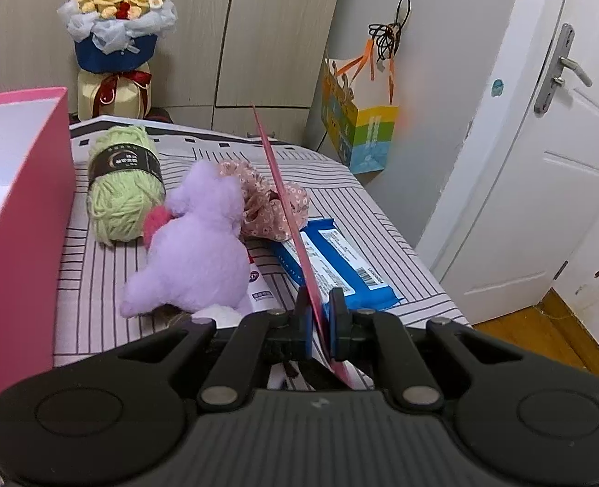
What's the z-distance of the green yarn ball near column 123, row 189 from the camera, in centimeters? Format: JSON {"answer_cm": 24.9}
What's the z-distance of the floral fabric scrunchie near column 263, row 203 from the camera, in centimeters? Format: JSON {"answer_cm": 30.8}
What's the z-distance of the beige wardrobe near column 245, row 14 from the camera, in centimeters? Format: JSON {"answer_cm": 82.8}
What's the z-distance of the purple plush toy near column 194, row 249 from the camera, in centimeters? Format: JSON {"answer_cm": 19.5}
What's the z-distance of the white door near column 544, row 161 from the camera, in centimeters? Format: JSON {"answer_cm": 69.2}
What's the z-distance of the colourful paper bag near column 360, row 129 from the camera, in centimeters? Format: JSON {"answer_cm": 72.8}
